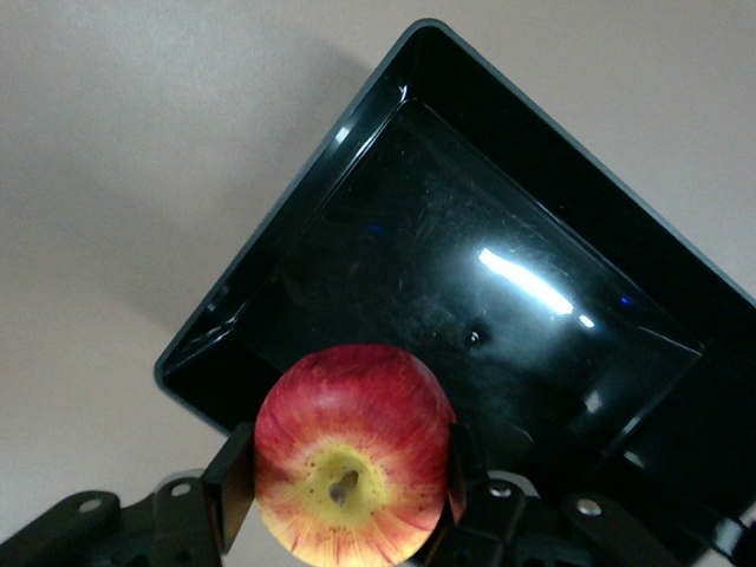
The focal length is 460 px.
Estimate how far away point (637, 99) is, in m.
0.342
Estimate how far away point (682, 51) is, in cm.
33.6
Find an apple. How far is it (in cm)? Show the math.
Pixel: (351, 455)
Edges: (255, 455), (449, 455)
Apparent span = 449 − 255 = 194 px
Physical span ≈ 6.0 cm
Distance = focal length × physical span / apparent span = 460 × 6.0 / 194 = 14.2 cm
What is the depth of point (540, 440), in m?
0.386
